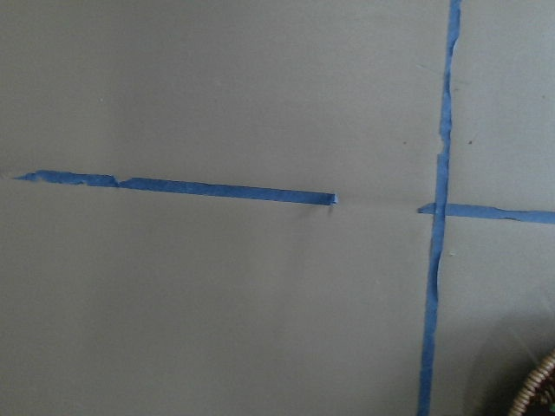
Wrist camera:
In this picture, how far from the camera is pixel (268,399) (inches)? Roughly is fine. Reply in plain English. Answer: From the viewpoint of this photo, pixel (268,399) is 13 in away.
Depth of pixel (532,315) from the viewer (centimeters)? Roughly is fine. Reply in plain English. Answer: Pixel (532,315) lies at roughly 33 cm from the camera.
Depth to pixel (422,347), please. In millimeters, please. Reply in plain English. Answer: Pixel (422,347) lies at roughly 327 mm from the camera.
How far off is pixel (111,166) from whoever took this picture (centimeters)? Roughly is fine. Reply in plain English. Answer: Relative to the camera, pixel (111,166) sits at a depth of 33 cm.
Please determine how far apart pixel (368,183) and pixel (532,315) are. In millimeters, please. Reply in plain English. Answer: Taking depth into account, pixel (368,183) and pixel (532,315) are 174 mm apart.
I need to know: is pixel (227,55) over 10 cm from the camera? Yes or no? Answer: yes
